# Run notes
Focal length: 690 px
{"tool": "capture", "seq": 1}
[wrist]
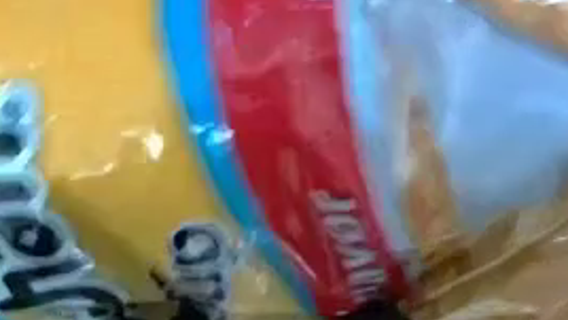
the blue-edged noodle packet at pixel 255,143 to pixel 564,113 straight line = 0.036 m
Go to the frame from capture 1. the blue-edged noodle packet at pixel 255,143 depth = 0.079 m
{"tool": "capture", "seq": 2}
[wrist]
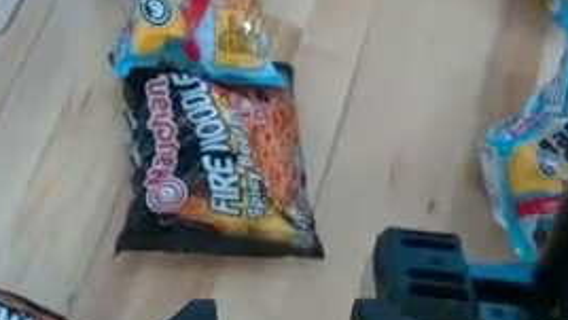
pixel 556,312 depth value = 0.281 m
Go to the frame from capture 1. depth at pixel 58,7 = 0.075 m
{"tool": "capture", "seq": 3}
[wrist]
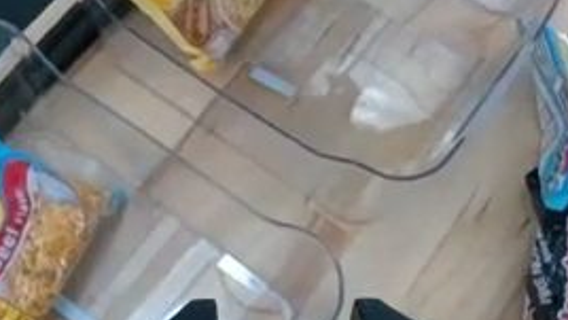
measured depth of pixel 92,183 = 0.443 m
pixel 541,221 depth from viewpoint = 0.420 m
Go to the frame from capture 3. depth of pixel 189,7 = 0.441 m
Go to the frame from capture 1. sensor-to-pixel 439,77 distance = 0.081 m
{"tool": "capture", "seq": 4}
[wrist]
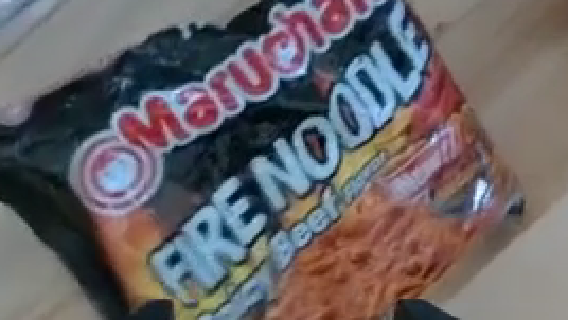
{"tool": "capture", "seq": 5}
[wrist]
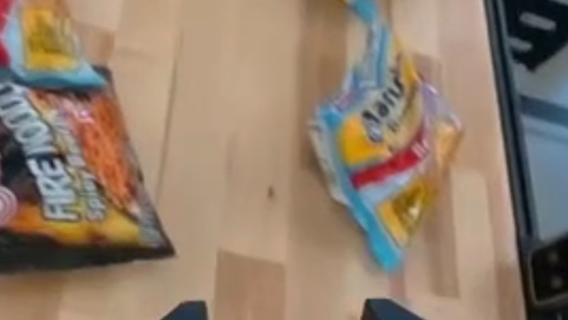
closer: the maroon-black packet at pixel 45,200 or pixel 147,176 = the maroon-black packet at pixel 45,200
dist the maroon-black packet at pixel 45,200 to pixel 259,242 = 0.149 m
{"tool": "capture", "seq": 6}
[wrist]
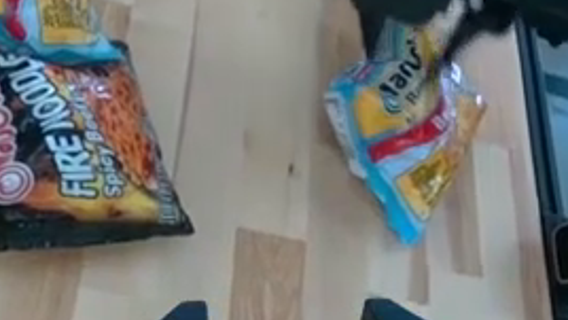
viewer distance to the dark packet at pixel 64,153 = 0.345 m
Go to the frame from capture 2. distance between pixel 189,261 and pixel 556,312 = 0.219 m
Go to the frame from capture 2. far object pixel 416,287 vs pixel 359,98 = pixel 359,98
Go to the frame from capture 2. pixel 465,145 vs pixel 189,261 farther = pixel 465,145
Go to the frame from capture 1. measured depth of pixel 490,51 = 0.080 m
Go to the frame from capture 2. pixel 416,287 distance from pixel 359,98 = 0.250 m
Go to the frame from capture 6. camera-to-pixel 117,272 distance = 0.379 m
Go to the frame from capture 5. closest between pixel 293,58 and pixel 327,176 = pixel 327,176
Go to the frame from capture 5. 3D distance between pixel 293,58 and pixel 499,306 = 0.236 m
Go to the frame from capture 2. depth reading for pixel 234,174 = 0.396 m
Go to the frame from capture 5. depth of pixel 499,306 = 0.497 m
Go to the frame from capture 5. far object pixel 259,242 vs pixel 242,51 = pixel 242,51
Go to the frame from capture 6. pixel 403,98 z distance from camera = 0.451 m
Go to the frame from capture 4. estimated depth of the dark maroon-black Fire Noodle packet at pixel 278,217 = 0.186 m
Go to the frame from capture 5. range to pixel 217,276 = 0.416 m
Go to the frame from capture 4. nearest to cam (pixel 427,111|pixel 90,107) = pixel 90,107
